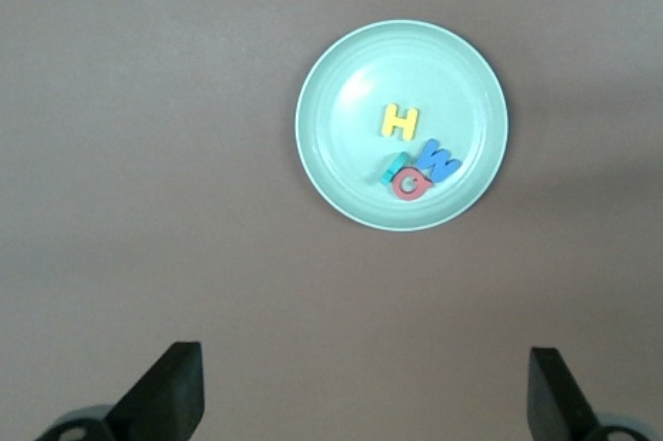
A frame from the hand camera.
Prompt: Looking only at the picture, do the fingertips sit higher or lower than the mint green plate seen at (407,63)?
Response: lower

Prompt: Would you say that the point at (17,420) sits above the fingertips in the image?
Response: no

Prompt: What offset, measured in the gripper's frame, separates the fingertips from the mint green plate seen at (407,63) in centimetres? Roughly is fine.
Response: 2 right, 13 up, 38 forward

